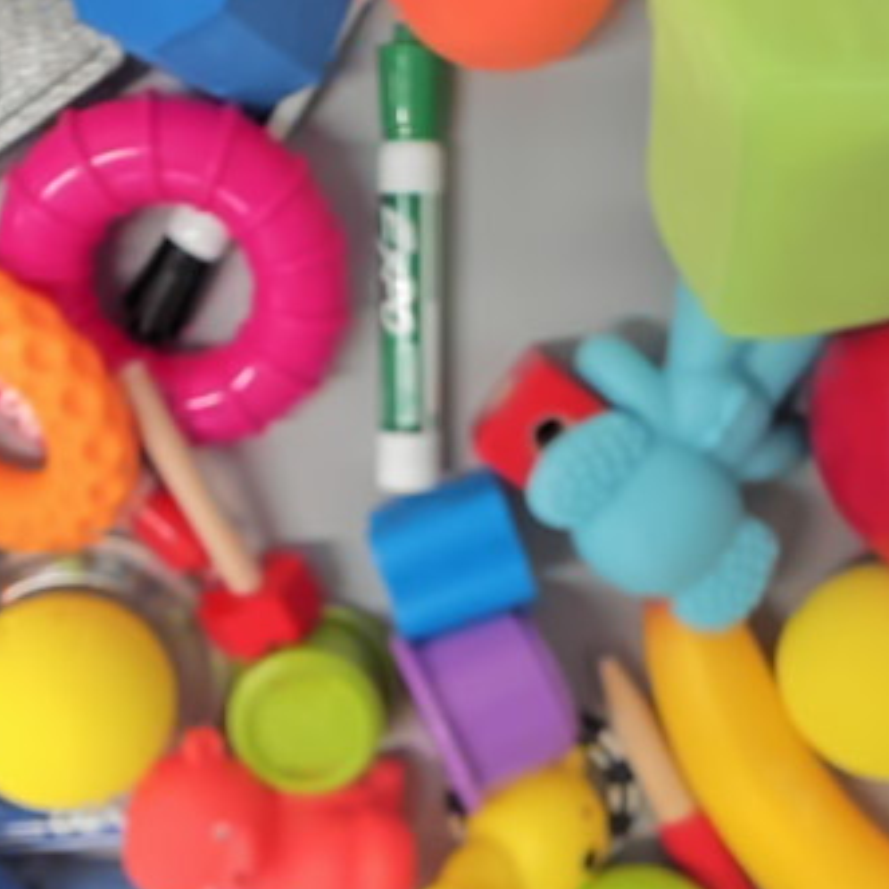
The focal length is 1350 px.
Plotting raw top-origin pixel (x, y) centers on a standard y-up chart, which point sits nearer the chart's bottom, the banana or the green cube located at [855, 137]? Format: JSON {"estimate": "the green cube"}
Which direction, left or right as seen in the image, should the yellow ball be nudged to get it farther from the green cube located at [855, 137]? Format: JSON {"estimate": "left"}
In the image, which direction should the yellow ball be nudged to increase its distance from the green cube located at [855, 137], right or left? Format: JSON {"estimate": "left"}
